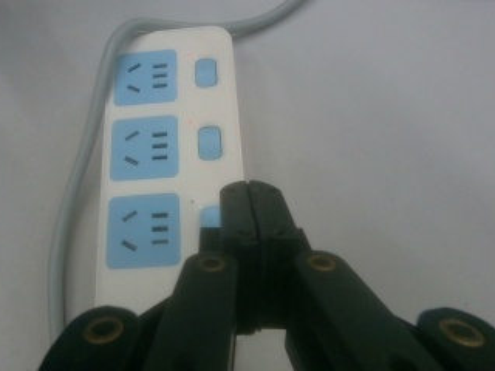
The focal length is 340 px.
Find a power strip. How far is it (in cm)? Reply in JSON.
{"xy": [170, 144], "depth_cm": 17.0}
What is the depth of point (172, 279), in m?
0.149
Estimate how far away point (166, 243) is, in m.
0.154
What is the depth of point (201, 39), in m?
0.189
